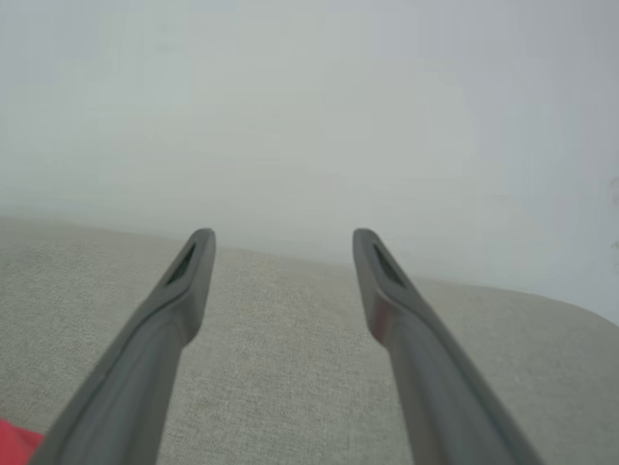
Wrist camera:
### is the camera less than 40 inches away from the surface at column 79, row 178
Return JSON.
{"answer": true}

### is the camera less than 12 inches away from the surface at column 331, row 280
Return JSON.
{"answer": false}

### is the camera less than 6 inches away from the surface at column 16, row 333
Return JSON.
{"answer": false}

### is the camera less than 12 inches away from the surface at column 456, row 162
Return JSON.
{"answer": false}

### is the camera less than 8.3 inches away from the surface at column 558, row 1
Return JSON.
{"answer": false}

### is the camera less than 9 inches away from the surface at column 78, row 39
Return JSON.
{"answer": false}

